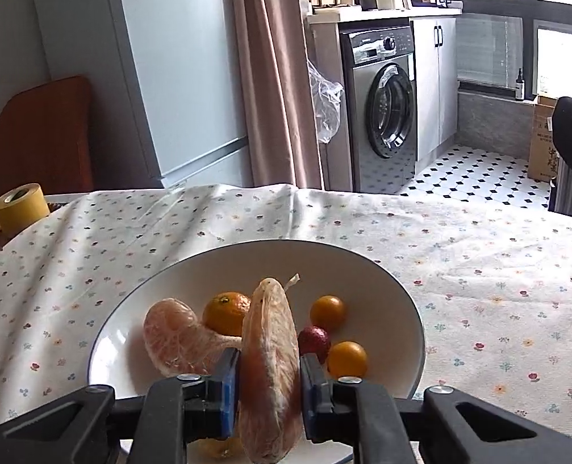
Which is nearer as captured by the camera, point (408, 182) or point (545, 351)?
point (545, 351)

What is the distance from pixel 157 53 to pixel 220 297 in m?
0.880

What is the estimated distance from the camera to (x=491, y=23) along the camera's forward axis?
2242mm

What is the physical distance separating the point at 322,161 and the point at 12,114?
3.750 feet

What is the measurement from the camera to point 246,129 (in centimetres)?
126.1

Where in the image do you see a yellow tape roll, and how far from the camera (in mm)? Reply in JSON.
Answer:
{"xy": [21, 206], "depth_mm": 502}

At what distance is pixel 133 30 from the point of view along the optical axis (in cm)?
88.4

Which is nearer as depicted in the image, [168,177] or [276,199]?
[276,199]

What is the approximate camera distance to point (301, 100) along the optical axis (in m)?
1.305

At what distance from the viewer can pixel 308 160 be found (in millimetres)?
1395

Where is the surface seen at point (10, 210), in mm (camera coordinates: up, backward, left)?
(36, -496, 379)

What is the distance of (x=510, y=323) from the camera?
0.907ft

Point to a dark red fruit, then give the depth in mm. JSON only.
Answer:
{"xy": [314, 340], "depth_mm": 254}

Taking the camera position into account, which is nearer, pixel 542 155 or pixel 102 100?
pixel 102 100

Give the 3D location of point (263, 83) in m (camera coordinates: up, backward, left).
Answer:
(0.442, -1.205, 0.063)

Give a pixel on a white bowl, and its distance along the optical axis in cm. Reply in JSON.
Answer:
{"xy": [397, 304], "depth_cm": 26.3}

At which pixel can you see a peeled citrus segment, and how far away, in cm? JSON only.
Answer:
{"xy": [270, 367], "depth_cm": 11.4}

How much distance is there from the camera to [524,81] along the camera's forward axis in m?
2.253

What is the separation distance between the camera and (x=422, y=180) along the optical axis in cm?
220.0

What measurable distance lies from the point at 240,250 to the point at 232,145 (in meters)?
0.946

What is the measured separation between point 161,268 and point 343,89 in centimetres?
126.7
